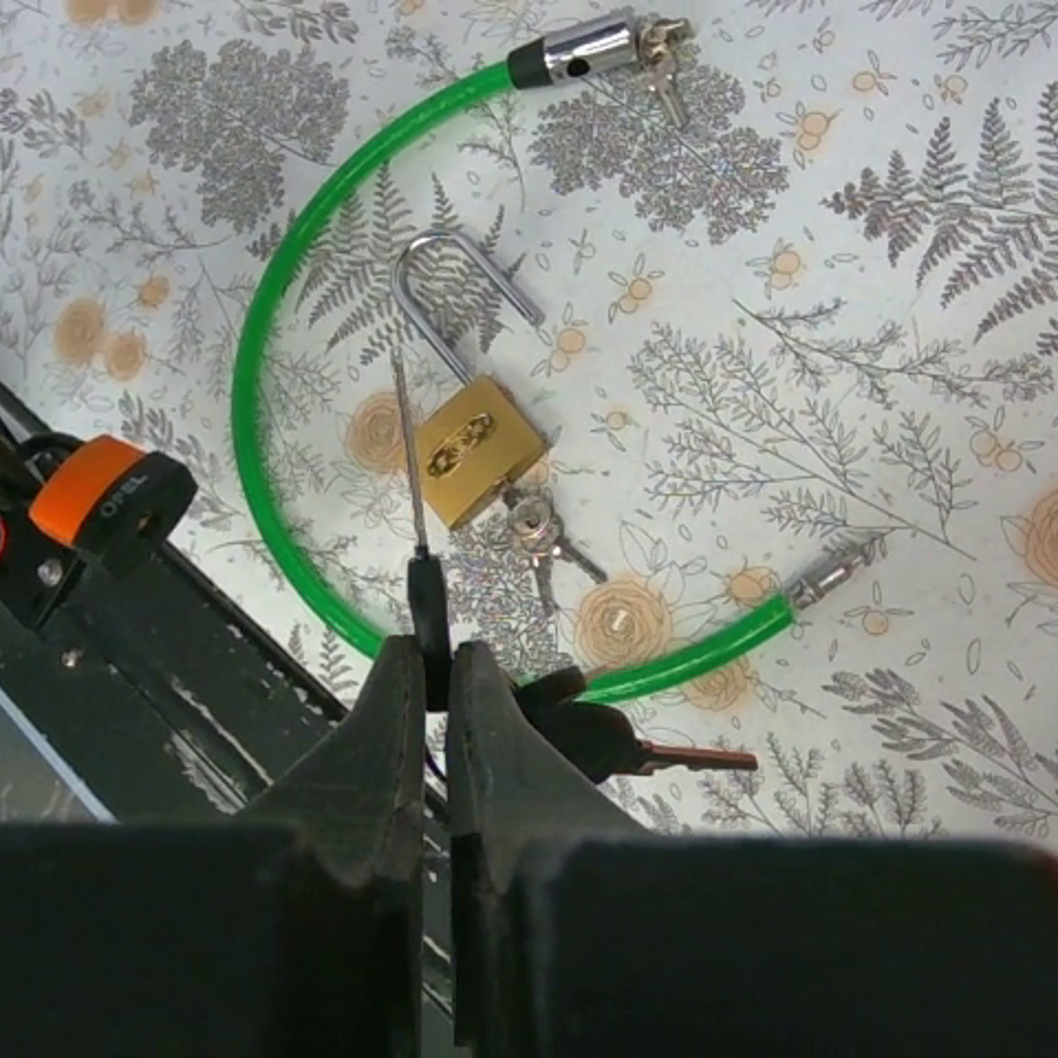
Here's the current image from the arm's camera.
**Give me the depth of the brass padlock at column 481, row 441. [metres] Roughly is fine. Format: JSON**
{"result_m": 0.42}

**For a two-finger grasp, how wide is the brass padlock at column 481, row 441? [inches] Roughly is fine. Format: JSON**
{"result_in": 2}

